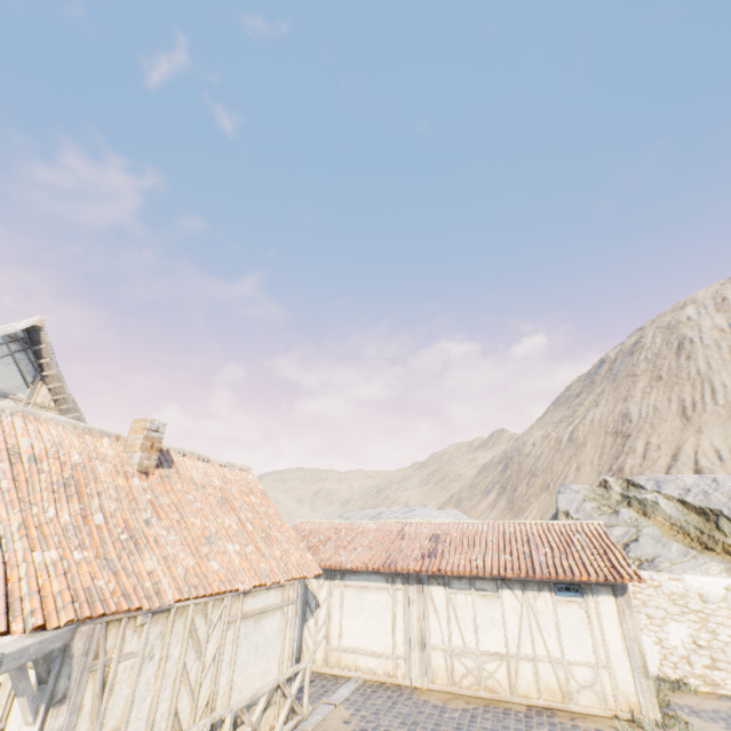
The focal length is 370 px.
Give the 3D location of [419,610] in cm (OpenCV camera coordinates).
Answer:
(166, 757, 1130)

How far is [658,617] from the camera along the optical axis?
11.6 metres

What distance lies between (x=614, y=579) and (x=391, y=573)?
6276mm

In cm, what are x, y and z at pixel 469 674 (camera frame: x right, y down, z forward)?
(292, 869, 1028)

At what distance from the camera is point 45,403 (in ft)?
39.7

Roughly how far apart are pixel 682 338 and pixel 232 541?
232ft

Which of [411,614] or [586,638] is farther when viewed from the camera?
[411,614]

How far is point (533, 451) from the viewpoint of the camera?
197 ft

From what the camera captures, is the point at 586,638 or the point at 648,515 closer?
the point at 586,638

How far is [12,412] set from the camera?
21.9ft

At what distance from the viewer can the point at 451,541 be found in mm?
12654

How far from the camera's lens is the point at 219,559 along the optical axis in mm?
7581

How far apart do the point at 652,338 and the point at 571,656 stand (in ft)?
236

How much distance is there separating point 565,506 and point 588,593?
12.5 meters

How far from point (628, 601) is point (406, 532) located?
22.7 ft

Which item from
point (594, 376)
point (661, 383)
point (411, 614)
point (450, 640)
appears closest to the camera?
point (450, 640)

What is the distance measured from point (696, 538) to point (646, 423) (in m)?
36.1

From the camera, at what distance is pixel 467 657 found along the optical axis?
34.3ft

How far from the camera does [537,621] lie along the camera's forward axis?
10.2 meters

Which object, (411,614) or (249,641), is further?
(411,614)

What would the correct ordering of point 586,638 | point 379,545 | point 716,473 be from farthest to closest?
point 716,473, point 379,545, point 586,638

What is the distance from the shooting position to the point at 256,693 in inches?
281

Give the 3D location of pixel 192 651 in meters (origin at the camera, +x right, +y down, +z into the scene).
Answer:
(-2.98, 4.94, 6.32)
